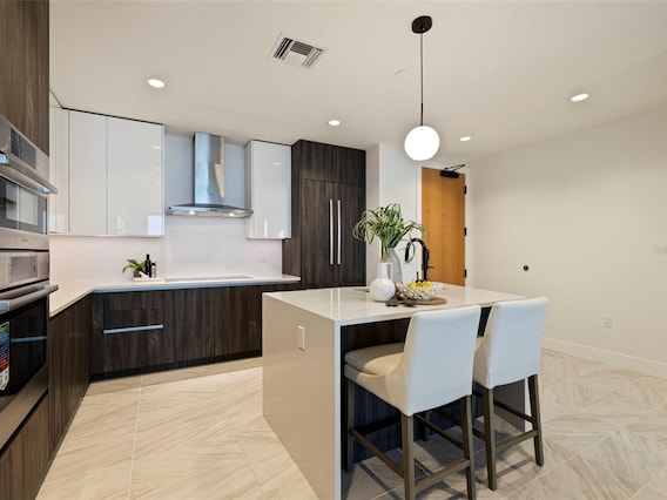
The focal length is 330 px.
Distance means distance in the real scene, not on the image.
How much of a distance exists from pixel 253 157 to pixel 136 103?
1271 millimetres

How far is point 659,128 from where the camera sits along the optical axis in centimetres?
322

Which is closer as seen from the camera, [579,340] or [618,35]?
[618,35]

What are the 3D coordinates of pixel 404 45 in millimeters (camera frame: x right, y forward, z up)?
(441, 2067, 1289)

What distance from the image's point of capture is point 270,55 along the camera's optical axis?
2.14 meters

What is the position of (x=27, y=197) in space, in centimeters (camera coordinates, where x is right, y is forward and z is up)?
(-124, 126, 21)

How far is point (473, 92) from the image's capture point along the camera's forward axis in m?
2.74

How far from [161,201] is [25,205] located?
6.94 ft

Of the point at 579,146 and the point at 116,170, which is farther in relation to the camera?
the point at 579,146

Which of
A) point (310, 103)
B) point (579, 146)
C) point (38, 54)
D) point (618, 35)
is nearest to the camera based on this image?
point (38, 54)

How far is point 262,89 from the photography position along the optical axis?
2603 mm

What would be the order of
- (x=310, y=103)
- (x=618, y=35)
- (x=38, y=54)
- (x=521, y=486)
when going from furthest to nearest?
(x=310, y=103), (x=618, y=35), (x=521, y=486), (x=38, y=54)

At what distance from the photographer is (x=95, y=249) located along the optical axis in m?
3.25

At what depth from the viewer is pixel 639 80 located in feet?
8.78

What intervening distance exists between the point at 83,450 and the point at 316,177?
3.18 m

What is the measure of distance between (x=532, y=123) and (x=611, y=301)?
2.03 m

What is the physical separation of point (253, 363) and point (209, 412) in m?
1.01

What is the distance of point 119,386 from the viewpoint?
2.74m

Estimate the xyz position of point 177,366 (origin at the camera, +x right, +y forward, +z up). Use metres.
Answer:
(-1.56, 3.18, -1.17)

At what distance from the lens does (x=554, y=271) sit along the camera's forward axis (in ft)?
13.2

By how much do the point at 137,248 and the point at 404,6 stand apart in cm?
328

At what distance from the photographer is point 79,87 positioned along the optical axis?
2464 mm

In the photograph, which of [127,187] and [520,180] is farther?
[520,180]
